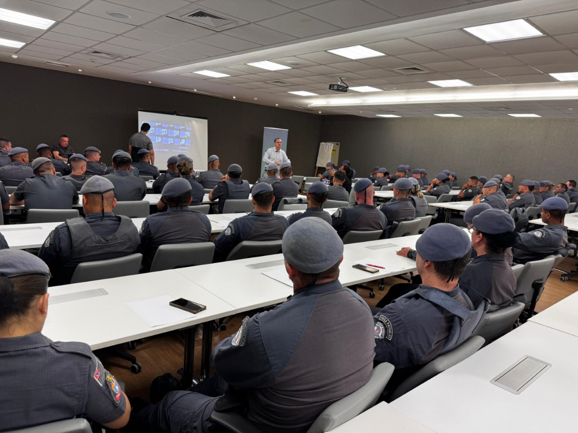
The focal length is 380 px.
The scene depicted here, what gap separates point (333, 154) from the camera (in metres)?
16.4

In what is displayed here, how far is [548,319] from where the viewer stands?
7.46ft

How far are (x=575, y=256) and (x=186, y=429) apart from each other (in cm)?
791

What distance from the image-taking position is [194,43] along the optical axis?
5633 millimetres

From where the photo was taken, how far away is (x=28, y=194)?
13.5 feet

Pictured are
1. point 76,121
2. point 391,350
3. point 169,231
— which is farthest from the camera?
point 76,121

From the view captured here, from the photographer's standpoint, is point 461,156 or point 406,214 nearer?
point 406,214

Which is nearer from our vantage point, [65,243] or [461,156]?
[65,243]

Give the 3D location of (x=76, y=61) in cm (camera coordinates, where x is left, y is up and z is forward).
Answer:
(458, 335, 817)

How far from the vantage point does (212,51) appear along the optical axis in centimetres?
605

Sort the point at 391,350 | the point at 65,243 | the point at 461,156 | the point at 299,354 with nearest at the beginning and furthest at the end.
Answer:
the point at 299,354 < the point at 391,350 < the point at 65,243 < the point at 461,156

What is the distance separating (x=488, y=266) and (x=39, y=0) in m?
5.26

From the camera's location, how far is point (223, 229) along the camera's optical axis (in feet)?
12.5

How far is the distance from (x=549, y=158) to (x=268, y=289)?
1176 cm

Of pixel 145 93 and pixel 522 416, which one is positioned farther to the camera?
pixel 145 93

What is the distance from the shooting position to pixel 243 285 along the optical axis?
233 centimetres

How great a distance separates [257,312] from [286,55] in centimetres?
425

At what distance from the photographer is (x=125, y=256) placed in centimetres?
255

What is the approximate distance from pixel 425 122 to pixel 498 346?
1291 centimetres

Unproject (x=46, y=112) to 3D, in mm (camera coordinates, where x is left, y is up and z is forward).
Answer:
(6491, 2794, 10117)

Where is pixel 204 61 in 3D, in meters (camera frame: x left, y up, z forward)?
(1.57, 2.90, 7.06)

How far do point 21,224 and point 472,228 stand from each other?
3.59m

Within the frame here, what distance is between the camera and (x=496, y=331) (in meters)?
2.10
